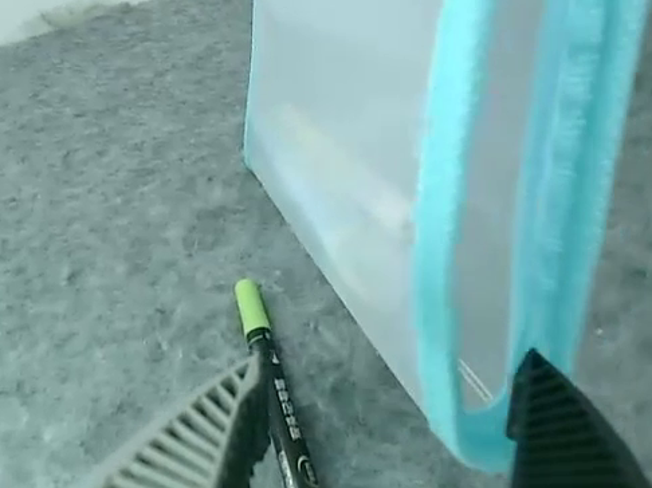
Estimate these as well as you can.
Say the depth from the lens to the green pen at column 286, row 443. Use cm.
19.2
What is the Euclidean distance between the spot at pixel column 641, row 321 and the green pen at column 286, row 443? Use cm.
13.2
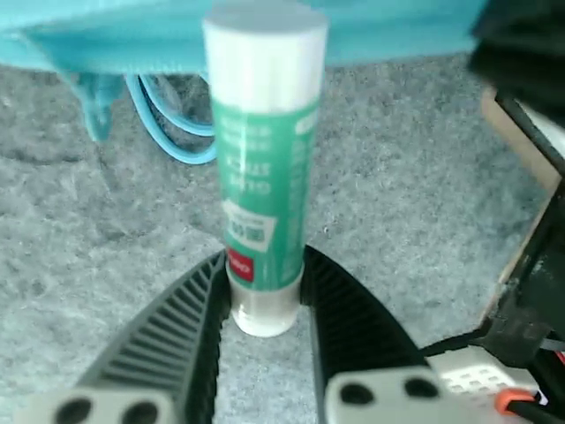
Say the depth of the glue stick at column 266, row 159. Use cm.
7.9
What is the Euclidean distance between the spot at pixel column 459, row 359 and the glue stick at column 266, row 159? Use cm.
21.3
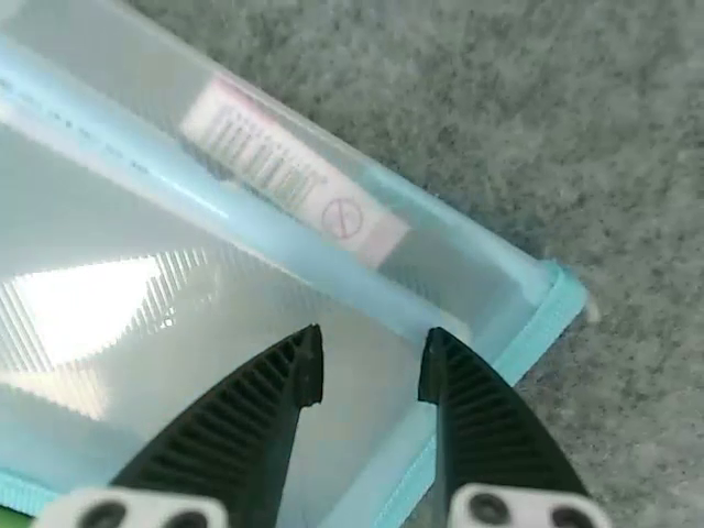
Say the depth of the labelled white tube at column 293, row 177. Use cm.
12.6
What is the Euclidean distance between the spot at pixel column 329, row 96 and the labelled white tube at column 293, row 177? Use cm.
2.2
